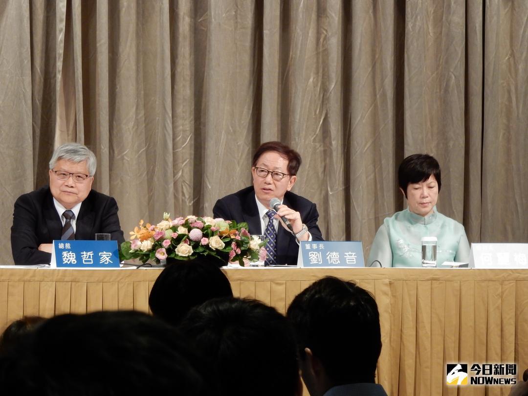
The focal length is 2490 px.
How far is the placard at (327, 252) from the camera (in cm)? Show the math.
Edge pixels: (298, 254), (363, 254)
Physical size: about 25.9 cm
Size in pixels = 363 - 298 = 65 px
Depth = focal length * physical size / size in pixels = 2490 * 25.9 / 65 = 992.2 cm
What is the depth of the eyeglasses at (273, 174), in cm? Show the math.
Edge pixels: (253, 167), (288, 175)
Physical size: about 14.6 cm
Size in pixels = sqrt((288 - 253)^2 + (175 - 167)^2) = 36 px
Depth = focal length * physical size / size in pixels = 2490 * 14.6 / 36 = 1009.8 cm
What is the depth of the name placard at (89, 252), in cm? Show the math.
Edge pixels: (51, 254), (119, 254)
Physical size: about 26.6 cm
Size in pixels = 119 - 51 = 68 px
Depth = focal length * physical size / size in pixels = 2490 * 26.6 / 68 = 974.0 cm
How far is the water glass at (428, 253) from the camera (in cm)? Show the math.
Edge pixels: (429, 236), (428, 267)
Physical size: about 12.6 cm
Size in pixels = sqrt((429 - 428)^2 + (267 - 236)^2) = 31 px
Depth = focal length * physical size / size in pixels = 2490 * 12.6 / 31 = 1012.1 cm
